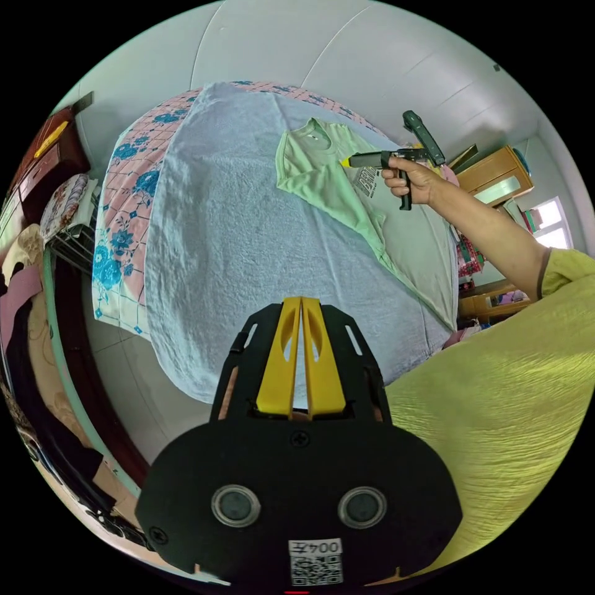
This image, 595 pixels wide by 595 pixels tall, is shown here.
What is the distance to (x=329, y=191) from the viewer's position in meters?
0.375

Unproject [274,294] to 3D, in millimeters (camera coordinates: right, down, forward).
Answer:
(-42, -14, 296)

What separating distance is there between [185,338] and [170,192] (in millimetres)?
267

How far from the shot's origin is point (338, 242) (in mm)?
374

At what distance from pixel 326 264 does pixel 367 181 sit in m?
0.378

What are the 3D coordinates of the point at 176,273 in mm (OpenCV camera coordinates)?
(-189, -46, 231)

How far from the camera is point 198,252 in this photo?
9.93 inches

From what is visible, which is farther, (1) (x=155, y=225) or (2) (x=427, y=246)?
(2) (x=427, y=246)

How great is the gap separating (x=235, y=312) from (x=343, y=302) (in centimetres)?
21.0

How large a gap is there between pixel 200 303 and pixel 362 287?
1.073 ft

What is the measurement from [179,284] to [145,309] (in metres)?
0.073

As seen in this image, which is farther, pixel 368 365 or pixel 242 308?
pixel 242 308

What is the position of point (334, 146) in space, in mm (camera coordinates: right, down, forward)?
(126, -540, 454)

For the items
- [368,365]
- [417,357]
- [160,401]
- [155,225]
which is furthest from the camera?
[160,401]

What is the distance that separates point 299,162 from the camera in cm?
36.0

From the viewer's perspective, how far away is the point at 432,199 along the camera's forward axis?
0.746 ft

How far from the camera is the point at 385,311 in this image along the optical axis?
15.31 inches

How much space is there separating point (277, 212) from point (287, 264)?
11.4cm

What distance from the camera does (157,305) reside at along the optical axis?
0.211 metres

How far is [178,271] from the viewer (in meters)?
0.233

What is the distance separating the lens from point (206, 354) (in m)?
0.232

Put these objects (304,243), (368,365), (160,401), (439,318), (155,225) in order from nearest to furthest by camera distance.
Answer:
(368,365) → (155,225) → (304,243) → (439,318) → (160,401)

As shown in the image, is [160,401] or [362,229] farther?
[160,401]
